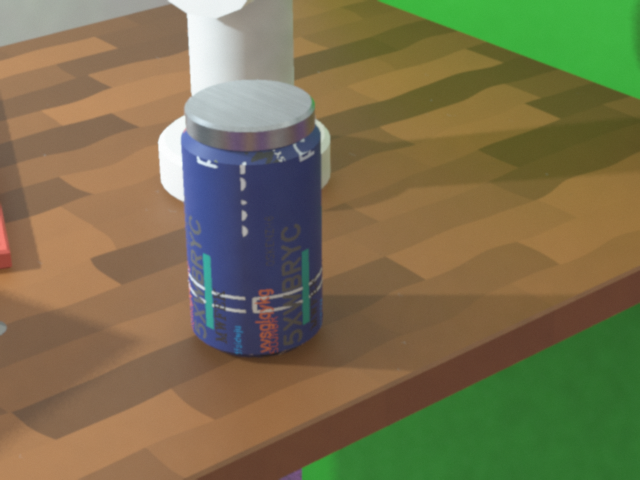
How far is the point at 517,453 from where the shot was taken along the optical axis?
1470mm

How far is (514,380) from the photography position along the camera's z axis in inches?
56.63

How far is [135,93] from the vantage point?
122.1 cm

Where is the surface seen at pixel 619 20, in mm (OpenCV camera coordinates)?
(244, -179, 1192)

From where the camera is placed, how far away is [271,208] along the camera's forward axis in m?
0.807

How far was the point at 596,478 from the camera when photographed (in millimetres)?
1386

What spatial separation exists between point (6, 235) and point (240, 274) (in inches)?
8.62

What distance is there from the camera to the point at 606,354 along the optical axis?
1.324 meters

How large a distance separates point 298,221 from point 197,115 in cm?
8.2

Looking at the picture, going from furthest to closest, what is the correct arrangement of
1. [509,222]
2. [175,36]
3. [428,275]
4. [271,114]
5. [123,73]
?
[175,36], [123,73], [509,222], [428,275], [271,114]

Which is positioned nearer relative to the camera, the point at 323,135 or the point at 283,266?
the point at 283,266

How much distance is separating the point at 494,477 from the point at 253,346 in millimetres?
724

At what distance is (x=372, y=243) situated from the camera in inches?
38.66

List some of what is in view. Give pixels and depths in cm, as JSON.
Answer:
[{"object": "jar", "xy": [253, 216], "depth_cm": 80.7}]

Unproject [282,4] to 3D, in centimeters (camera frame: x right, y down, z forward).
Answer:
(-2.5, -16.0, 99.2)

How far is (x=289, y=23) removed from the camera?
100.9 cm

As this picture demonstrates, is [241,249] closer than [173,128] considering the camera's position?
Yes

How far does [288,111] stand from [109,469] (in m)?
0.216
